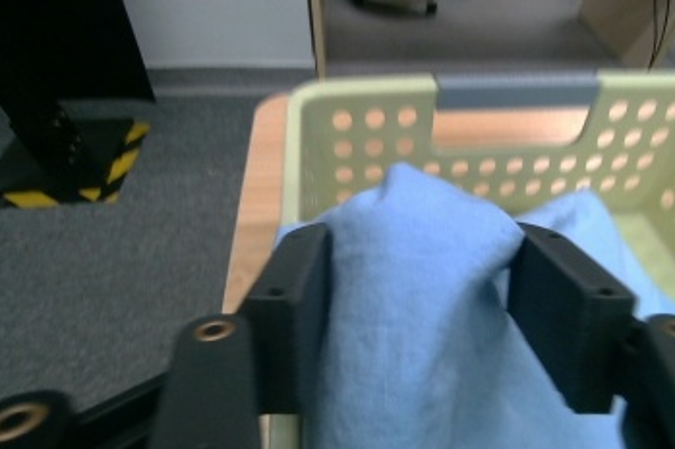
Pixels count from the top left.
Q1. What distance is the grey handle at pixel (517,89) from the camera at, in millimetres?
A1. about 193 mm

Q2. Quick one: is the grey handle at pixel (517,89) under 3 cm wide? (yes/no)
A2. yes

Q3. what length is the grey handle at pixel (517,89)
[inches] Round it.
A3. about 3 in

